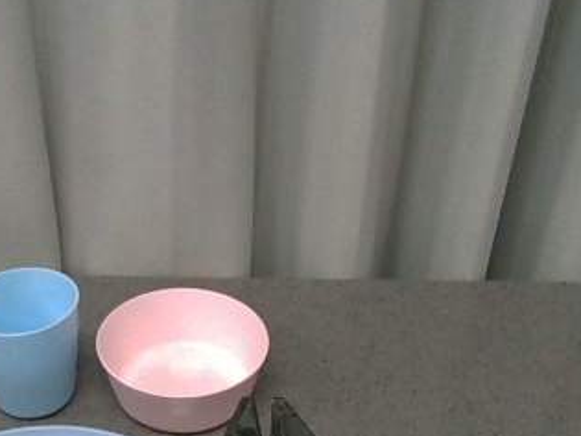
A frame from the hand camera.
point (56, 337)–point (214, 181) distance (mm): 212
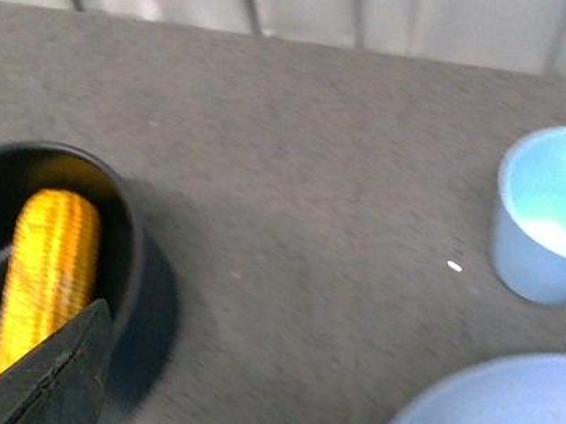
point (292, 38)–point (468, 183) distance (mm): 193
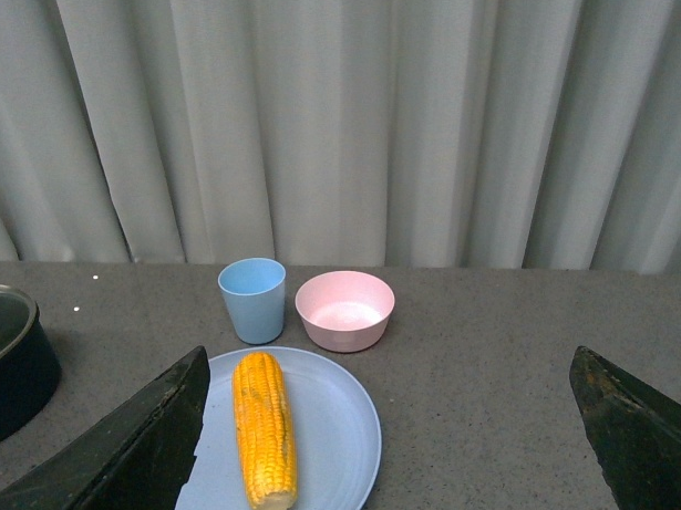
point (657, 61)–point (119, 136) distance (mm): 680
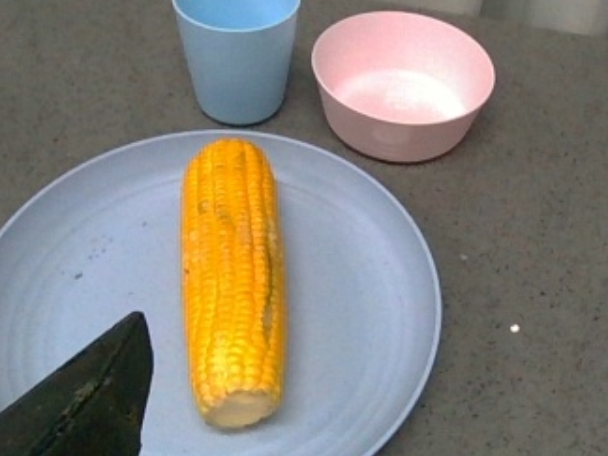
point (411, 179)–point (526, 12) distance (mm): 241
